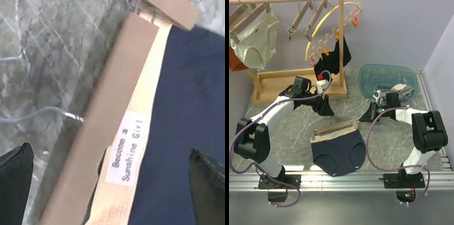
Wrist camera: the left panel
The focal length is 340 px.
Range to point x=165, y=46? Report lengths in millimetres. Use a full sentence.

Along the camera's viewing axis, point x=165, y=46 is 321 mm out.

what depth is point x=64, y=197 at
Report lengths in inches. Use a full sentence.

Seen from the camera, point x=64, y=197 lies at a depth of 10.3 in.

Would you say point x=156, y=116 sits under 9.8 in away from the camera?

Nope.

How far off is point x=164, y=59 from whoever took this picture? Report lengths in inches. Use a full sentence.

Point x=164, y=59 lies at roughly 12.7 in from the camera.

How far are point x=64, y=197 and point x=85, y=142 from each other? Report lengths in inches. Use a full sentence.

Taking depth into account, point x=64, y=197 and point x=85, y=142 are 1.8 in apart.

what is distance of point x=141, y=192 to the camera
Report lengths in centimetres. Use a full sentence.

The estimated depth of point x=141, y=192 from the camera is 30.6 cm.

